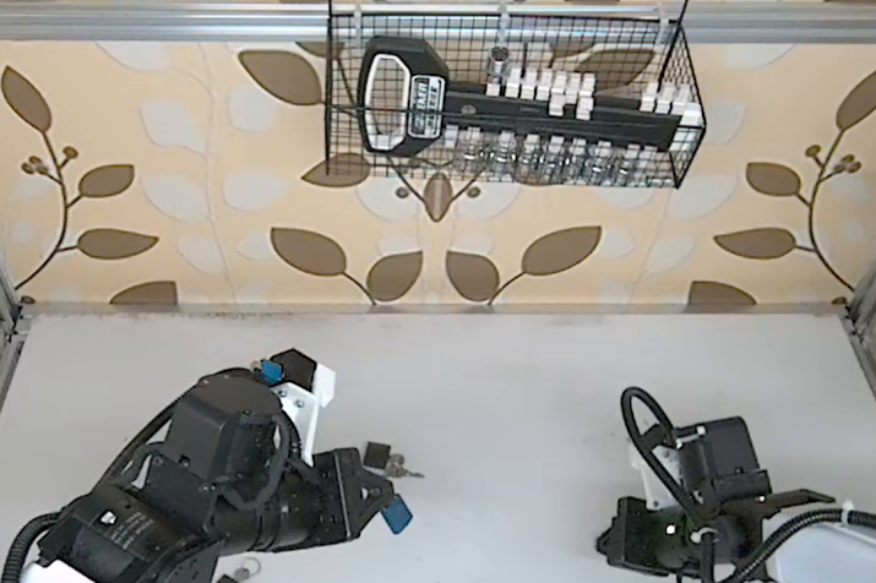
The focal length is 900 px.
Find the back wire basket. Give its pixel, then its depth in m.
(433, 80), 0.840 m
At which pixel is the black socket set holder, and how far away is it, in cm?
(409, 99), 85.8 cm
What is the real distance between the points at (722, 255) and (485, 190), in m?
0.339
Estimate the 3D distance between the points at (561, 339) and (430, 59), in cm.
49.5
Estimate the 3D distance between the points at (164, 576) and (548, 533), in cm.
57.0
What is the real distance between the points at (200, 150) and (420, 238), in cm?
30.0
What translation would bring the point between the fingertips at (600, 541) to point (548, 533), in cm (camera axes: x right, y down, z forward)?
-5.1, -0.5, 2.8
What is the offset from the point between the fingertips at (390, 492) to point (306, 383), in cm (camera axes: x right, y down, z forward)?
-6.3, -8.8, -5.5
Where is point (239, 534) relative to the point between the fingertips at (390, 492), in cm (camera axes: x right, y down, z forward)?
-10.1, 1.3, -14.2
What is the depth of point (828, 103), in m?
1.032
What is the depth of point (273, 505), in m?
0.613
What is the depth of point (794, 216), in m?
1.141
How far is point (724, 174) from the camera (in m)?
1.091
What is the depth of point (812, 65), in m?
0.991
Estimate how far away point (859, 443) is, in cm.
109.4
